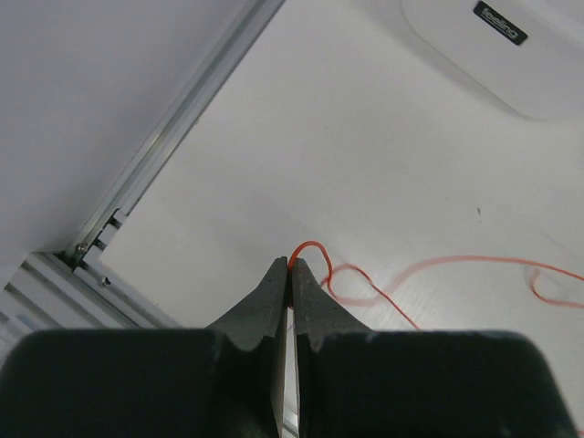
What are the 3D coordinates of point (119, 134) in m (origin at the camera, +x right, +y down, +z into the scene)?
(-0.181, -0.103, 0.396)

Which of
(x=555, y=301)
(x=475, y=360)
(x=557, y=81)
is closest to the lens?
(x=475, y=360)

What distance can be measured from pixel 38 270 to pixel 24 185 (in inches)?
4.34

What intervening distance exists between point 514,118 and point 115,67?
0.396 m

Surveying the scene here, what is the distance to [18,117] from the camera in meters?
0.288

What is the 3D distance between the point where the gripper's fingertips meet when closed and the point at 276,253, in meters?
0.220

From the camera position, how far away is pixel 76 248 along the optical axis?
1.391 ft

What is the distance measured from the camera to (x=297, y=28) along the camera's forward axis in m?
0.385

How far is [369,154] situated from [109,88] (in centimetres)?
26.4

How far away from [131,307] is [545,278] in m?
0.430

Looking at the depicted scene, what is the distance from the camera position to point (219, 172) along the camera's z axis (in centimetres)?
38.1

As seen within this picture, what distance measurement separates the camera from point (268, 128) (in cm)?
37.9

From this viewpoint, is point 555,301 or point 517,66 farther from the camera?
point 555,301

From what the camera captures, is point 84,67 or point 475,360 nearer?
point 475,360

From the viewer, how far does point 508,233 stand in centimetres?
34.6

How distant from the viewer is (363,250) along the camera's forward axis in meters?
0.359

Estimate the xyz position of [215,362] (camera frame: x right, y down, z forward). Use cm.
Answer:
(-0.6, 1.3, 3.4)

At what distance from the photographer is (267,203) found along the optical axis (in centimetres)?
37.3

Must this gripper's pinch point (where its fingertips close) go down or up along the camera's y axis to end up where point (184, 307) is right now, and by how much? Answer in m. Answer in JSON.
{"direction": "down", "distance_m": 0.067}

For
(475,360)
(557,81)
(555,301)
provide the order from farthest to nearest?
(555,301) > (557,81) > (475,360)

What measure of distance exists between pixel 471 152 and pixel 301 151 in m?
0.174

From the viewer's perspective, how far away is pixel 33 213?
365 mm

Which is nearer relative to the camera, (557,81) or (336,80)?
(557,81)

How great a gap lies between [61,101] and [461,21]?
1.150 ft

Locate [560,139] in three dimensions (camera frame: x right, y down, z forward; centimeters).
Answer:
(28.1, -8.9, 34.7)

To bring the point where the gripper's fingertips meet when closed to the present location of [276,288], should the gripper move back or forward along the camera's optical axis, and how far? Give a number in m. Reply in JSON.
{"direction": "back", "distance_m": 0.043}

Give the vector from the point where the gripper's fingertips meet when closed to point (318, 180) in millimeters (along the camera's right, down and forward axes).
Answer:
(38, -66, 219)
